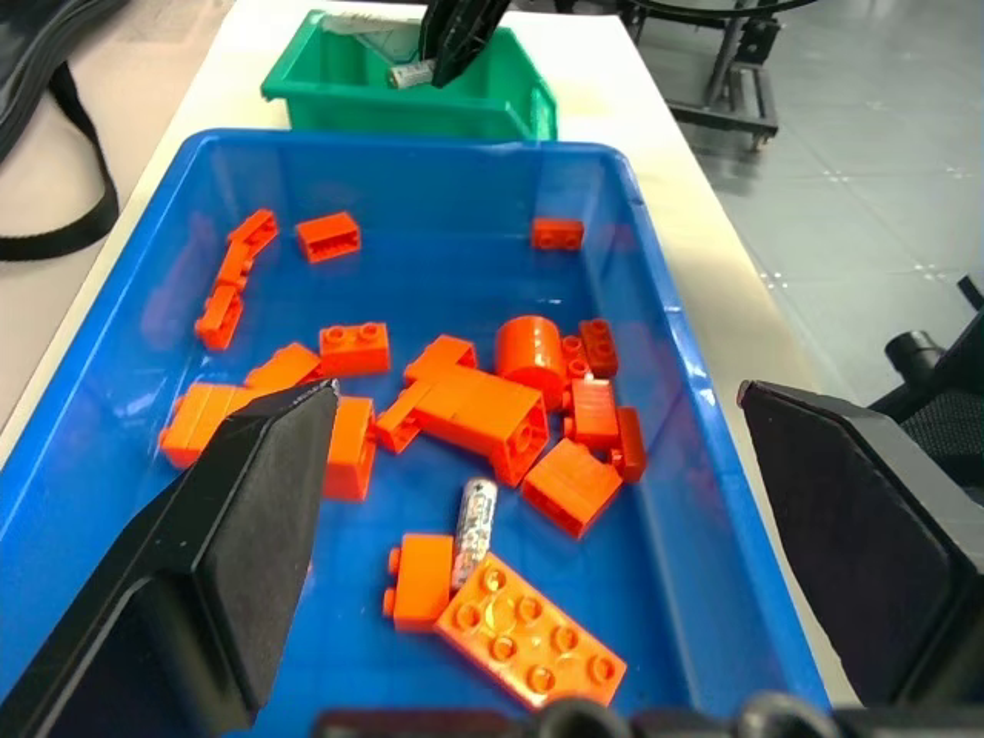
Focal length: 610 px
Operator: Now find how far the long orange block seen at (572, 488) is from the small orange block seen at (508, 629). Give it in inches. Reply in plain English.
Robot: The small orange block seen at (508, 629) and the long orange block seen at (572, 488) are 2.4 in apart.
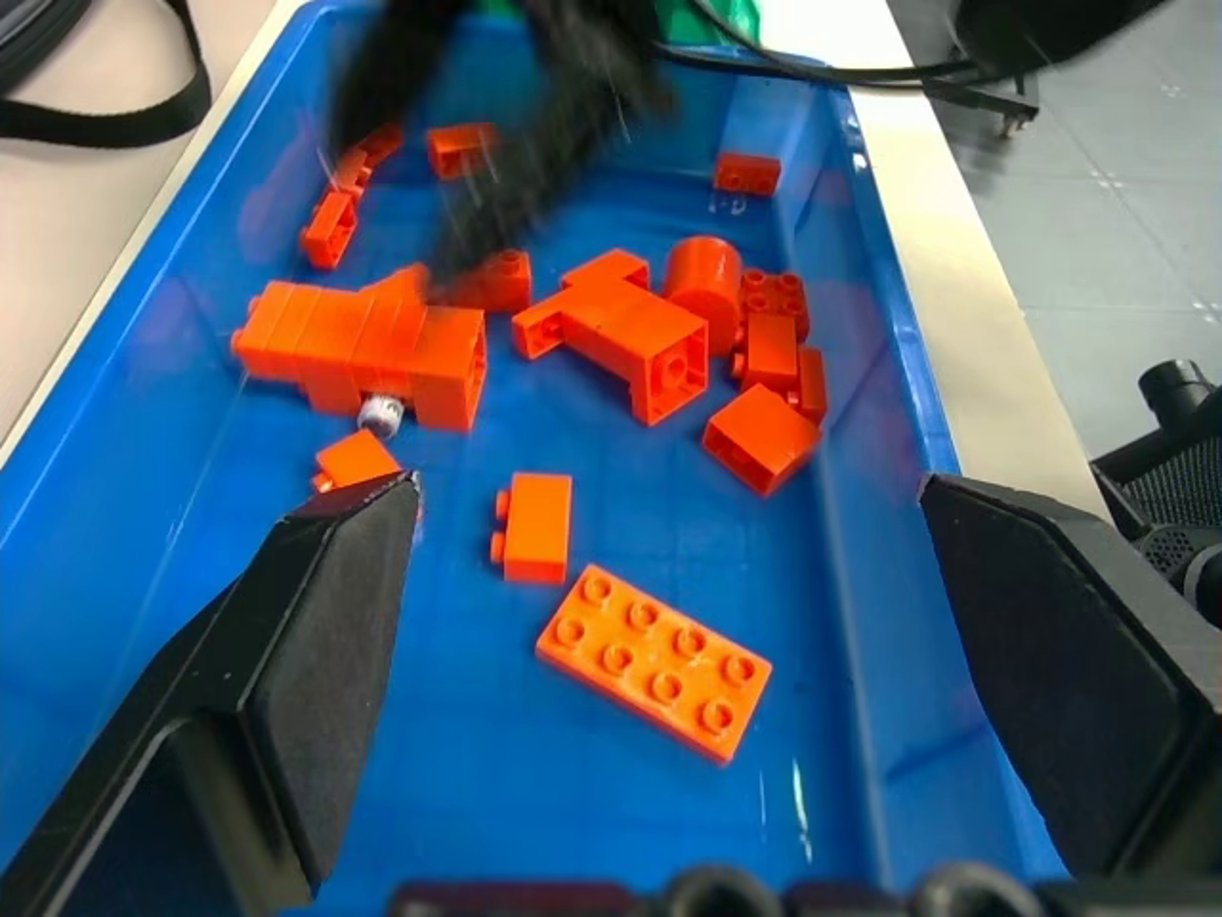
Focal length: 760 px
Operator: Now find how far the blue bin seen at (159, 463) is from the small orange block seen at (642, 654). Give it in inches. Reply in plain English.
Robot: The small orange block seen at (642, 654) and the blue bin seen at (159, 463) are 5.6 in apart.
